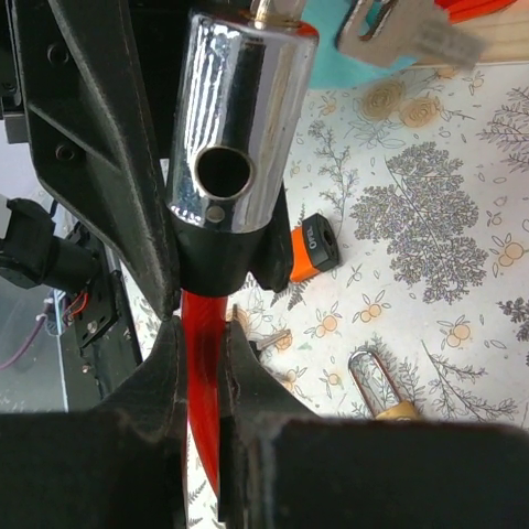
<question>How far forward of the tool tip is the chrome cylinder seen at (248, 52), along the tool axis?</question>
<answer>0.009 m</answer>
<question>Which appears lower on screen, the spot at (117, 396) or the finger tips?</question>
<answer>the spot at (117, 396)</answer>
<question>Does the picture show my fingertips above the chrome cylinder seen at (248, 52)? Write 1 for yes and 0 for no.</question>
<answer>0</answer>
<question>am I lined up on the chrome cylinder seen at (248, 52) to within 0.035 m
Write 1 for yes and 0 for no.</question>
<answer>0</answer>
